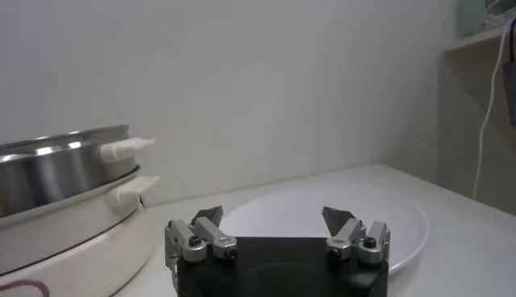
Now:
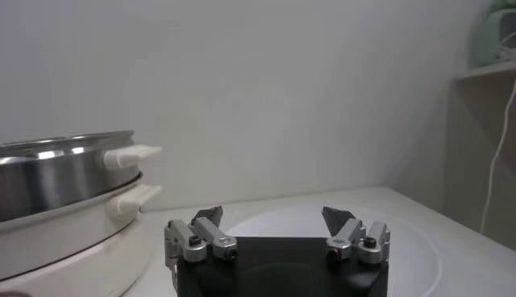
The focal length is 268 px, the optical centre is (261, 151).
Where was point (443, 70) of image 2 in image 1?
[430, 43]
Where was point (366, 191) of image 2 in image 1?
[362, 169]
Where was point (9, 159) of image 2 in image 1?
[9, 157]
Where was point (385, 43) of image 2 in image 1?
[371, 21]
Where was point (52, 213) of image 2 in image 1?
[55, 205]
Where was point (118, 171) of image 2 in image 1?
[115, 163]
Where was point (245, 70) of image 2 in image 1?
[233, 58]
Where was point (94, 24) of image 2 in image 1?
[79, 24]
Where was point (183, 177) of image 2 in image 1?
[181, 168]
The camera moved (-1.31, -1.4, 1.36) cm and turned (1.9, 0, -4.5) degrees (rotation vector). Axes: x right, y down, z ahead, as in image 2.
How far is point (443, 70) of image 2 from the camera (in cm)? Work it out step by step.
Same point in image 1: (430, 43)
Lens distortion: small
Without the rotation = (430, 43) rotated by (-1.9, 0, 4.5) degrees = (436, 67)
Disparity in x = 436 - 443 = -7 px, too small to triangulate
Estimated depth ≈ 81.0 cm
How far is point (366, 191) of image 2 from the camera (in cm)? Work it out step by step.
Same point in image 1: (362, 169)
Lens distortion: small
Without the rotation = (362, 169) rotated by (-1.9, 0, 4.5) degrees = (360, 186)
Disparity in x = 360 - 366 = -6 px, too small to triangulate
Estimated depth ≈ 79.3 cm
